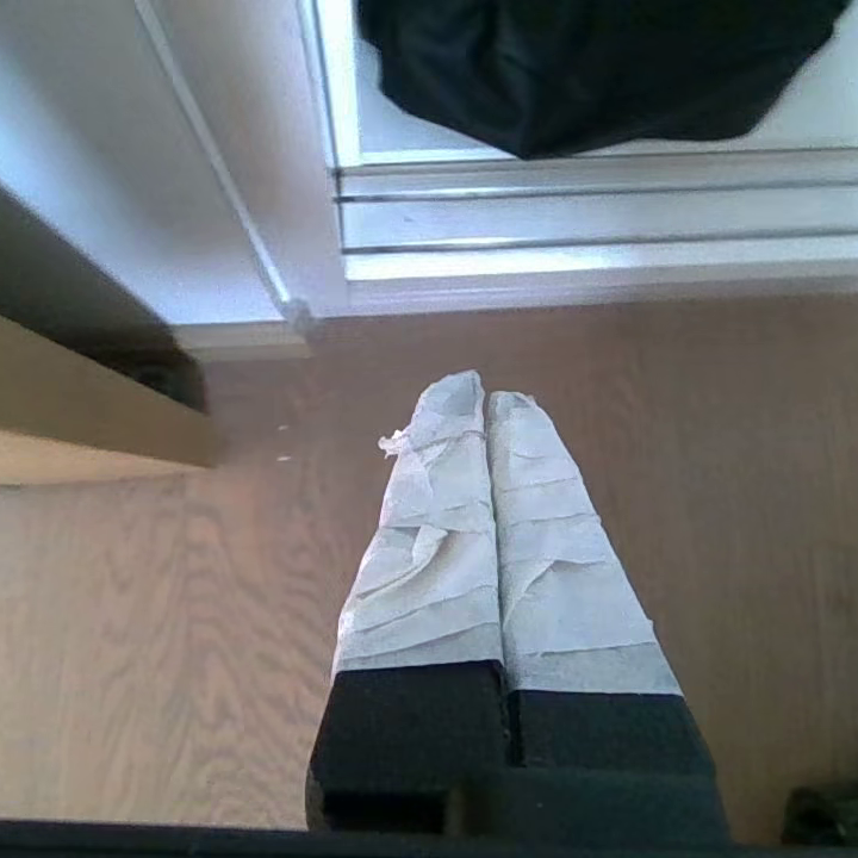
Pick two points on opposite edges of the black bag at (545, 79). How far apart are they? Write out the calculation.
Actual size ~ 30.2 cm
Opposite edges: (381, 79), (790, 79)
Apparent size = 790 - 381 = 409 px
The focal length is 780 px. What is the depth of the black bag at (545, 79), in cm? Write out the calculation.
Distance = focal length * actual size / apparent size = 780 * 30.2 / 409 = 57.6 cm
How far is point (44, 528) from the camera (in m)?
0.659
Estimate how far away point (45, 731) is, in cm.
64.1
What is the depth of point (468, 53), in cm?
53.0
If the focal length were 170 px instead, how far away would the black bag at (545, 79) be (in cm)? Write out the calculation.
Distance = focal length * actual size / apparent size = 170 * 30.2 / 409 = 12.6 cm
